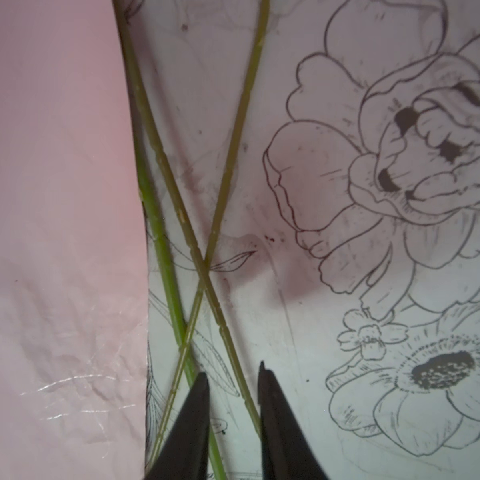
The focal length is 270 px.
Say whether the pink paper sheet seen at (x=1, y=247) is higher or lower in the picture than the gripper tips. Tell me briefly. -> The pink paper sheet seen at (x=1, y=247) is higher in the picture.
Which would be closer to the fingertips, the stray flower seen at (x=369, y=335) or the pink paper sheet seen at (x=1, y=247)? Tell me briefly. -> The stray flower is closer.
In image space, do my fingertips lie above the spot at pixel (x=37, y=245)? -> No.
